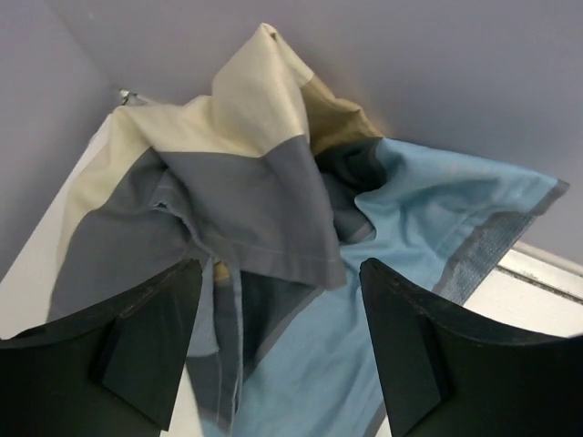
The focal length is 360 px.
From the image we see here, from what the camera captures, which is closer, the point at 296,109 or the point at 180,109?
the point at 296,109

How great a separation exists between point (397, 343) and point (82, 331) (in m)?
0.079

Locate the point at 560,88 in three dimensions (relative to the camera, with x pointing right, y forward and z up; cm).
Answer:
(13.2, 17.5, 6.7)

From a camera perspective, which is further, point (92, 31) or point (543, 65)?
point (92, 31)

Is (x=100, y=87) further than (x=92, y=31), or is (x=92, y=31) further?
(x=100, y=87)

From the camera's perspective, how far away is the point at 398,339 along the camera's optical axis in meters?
0.100

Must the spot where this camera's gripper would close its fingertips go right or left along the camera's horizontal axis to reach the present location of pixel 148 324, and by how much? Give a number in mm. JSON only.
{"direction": "left", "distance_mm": 35}

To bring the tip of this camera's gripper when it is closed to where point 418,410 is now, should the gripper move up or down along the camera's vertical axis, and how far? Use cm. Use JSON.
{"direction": "down", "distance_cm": 2.8}

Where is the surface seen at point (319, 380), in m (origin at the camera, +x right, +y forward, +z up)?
(0.020, 0.288, -0.127)

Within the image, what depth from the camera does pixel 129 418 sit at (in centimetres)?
8.8

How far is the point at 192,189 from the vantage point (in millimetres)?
268

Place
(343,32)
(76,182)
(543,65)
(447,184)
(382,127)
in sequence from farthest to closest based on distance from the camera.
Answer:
1. (76,182)
2. (382,127)
3. (447,184)
4. (343,32)
5. (543,65)

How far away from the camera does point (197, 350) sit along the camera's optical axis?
0.256m

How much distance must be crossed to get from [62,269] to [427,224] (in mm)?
276

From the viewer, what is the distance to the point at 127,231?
27.0cm

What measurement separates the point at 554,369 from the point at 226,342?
0.246m

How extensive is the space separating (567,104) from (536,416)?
19.2cm

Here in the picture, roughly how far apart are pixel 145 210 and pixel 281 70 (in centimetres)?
15.4

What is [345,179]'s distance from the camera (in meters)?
0.294

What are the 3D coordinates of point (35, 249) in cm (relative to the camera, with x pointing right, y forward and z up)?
(-24.3, 33.1, -2.5)

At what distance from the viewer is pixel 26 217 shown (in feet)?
1.190

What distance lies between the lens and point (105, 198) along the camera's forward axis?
277 mm

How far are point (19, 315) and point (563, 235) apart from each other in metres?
0.477

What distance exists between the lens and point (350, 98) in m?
0.250

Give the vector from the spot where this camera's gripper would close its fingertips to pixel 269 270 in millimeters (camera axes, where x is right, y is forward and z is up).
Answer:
(-12, 104, -17)

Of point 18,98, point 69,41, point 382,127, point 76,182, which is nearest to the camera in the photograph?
point 382,127

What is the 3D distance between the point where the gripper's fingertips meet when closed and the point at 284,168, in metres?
0.085
